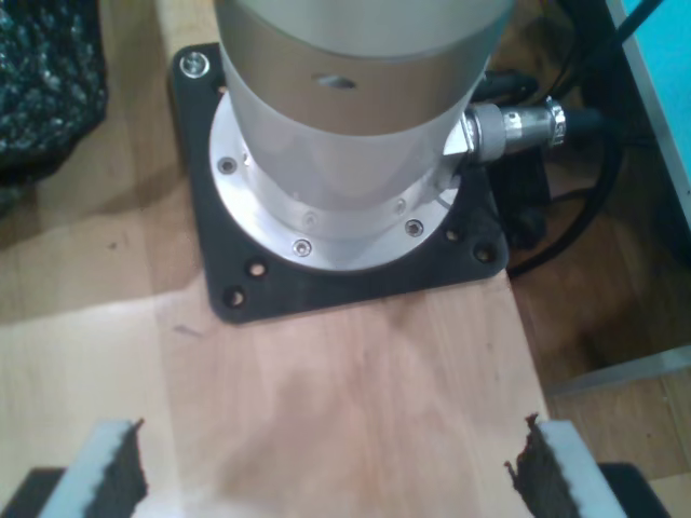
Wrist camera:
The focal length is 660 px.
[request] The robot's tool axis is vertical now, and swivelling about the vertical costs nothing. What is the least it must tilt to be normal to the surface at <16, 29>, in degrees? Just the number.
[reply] 11
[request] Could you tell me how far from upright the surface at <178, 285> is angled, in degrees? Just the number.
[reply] 90
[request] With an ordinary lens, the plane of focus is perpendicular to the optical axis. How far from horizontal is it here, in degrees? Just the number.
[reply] 16
